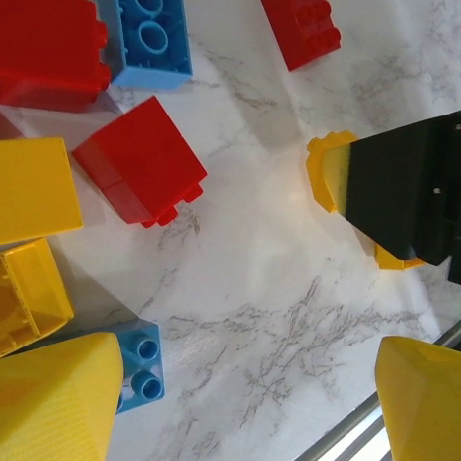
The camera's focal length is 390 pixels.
So how far is the red brick at pixel <142, 160> from the blue brick at pixel <138, 365>? (Unit: cm) 8 centimeters
Width across the red brick at pixel <142, 160>, please. (Unit: cm) 4 centimeters
